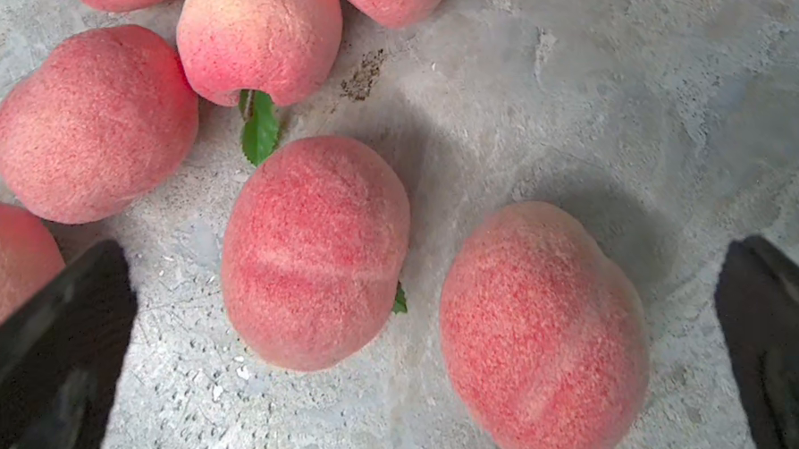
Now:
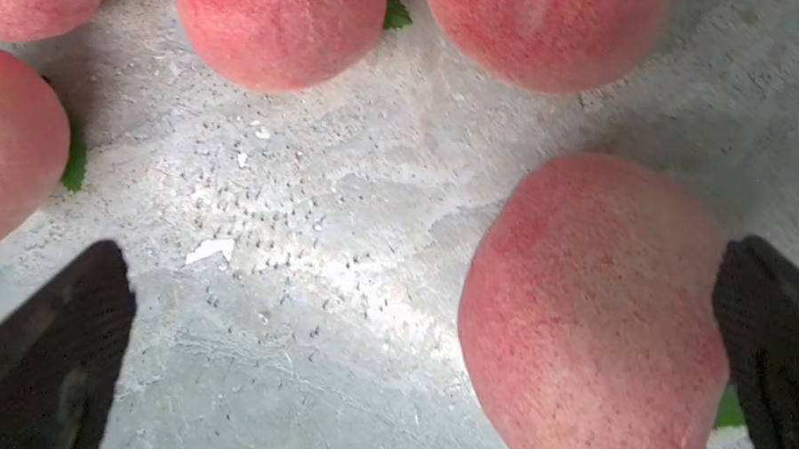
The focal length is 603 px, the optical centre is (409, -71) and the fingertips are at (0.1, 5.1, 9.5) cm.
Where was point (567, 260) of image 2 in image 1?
out of view
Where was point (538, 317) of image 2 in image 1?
out of view
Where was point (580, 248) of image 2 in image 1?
out of view
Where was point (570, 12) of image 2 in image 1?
[564, 418]
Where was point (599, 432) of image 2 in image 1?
out of view
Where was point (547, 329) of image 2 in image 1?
out of view
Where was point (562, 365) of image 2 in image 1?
out of view
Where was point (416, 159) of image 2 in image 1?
out of view
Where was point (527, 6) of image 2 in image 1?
[530, 397]
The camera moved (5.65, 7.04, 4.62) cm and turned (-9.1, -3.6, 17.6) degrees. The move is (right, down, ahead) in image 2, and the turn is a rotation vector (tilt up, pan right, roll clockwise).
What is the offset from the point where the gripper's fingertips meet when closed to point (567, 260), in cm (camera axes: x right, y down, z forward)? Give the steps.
Same point in image 1: out of view, so can't triangulate
Estimated depth ≈ 15.4 cm
Right of the camera ≈ 4.0 cm
Down from the camera ≈ 7.9 cm
Offset = (right, down, depth) − fingertips = (4.0, 7.9, 15.4) − (0.1, 5.1, 9.5) = (3.9, 2.8, 5.9) cm
Between the fingers? no
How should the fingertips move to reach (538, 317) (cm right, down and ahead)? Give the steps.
Same point in image 1: out of view, so can't triangulate
Estimated depth ≈ 14.9 cm
Right of the camera ≈ 3.2 cm
Down from the camera ≈ 9.0 cm
Offset = (right, down, depth) − fingertips = (3.2, 9.0, 14.9) − (0.1, 5.1, 9.5) = (3.1, 3.9, 5.4) cm
Between the fingers? no
